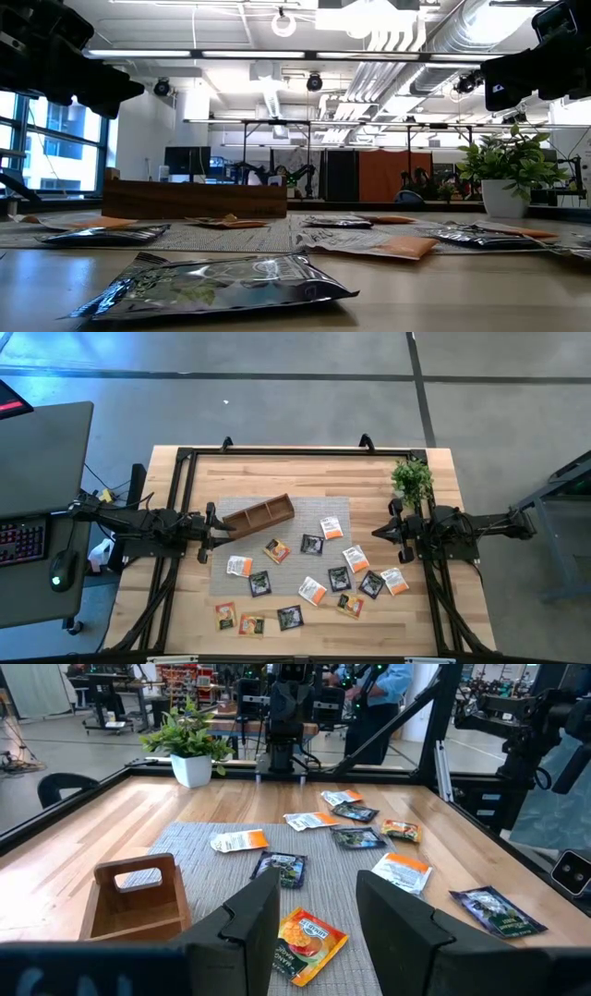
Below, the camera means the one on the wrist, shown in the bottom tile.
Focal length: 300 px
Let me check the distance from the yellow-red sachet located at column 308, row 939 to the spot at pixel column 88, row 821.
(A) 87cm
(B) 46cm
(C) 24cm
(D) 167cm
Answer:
B
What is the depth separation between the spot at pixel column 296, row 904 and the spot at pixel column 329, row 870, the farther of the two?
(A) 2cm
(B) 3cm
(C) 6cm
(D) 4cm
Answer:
C
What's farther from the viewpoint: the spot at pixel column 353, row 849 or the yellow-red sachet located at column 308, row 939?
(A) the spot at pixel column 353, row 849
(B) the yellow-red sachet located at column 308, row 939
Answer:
A
